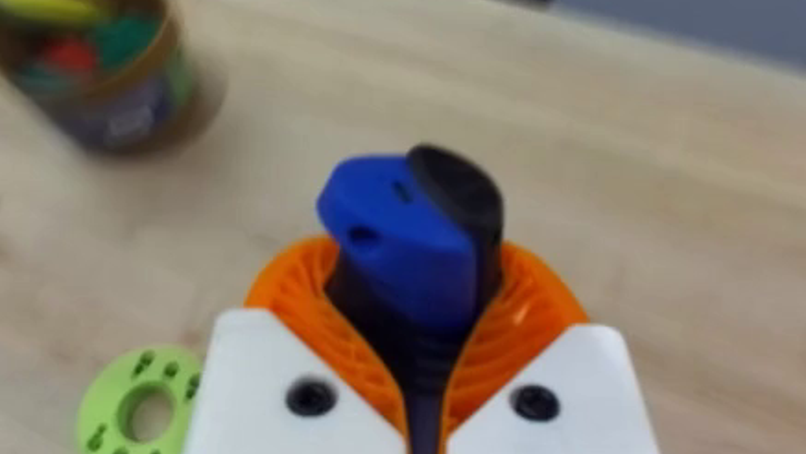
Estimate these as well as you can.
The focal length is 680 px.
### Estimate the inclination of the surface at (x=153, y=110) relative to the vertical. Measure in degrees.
6

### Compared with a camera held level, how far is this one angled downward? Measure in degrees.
61

